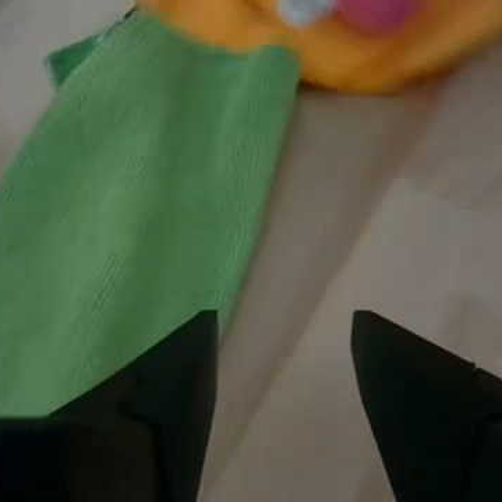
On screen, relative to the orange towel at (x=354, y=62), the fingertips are lower.
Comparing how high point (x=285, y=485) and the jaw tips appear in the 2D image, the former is lower.
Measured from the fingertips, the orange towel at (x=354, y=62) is 15.8 cm away.
